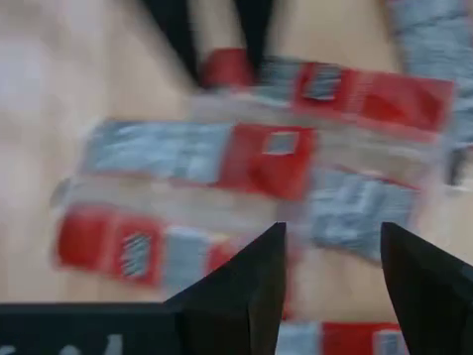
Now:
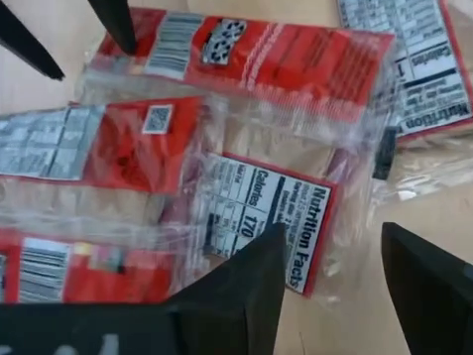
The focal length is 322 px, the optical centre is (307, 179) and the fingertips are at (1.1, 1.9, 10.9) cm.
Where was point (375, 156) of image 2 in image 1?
[445, 168]
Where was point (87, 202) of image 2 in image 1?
[224, 201]
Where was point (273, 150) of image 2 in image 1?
[370, 164]
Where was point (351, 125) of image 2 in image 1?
[427, 147]
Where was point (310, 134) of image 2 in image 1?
[398, 152]
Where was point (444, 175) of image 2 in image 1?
out of view
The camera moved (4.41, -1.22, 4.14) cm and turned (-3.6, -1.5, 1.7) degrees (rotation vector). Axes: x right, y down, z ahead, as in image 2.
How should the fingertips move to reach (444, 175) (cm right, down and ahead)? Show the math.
Same point in image 1: out of view, so can't triangulate
Depth ≈ 11.7 cm
Right of the camera = (x − centre x) × depth ÷ focal length = (444 − 307) × 11.7 ÷ 322 = 5.0 cm
Down from the camera = (y − centre y) × depth ÷ focal length = (175 − 179) × 11.7 ÷ 322 = -0.1 cm
From the fingertips = (right, down, depth) − fingertips = (5.0, -0.1, 11.7) − (1.1, 1.9, 10.9) = (3.9, -2.0, 0.8) cm
Between the fingers? maybe
